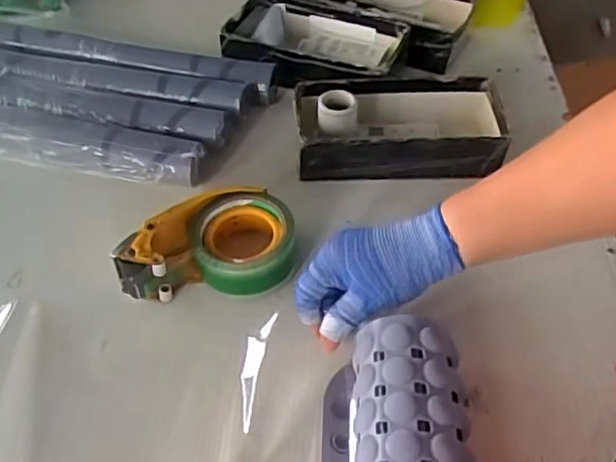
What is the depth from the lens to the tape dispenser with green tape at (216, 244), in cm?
55.4
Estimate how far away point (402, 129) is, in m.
0.617
